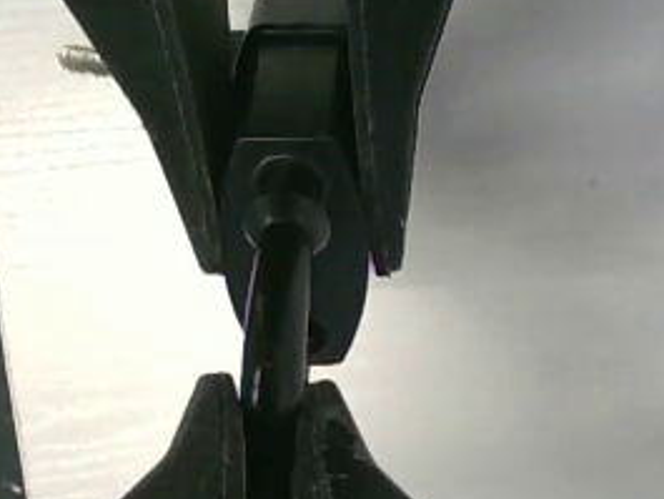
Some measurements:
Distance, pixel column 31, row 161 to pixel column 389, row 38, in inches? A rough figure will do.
6

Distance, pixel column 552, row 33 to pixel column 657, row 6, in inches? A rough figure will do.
1

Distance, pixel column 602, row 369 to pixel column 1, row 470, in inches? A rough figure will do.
7

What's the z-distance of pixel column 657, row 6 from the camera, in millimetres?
227

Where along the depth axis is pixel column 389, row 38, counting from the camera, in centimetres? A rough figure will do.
14

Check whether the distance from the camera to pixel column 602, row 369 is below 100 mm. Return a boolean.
False

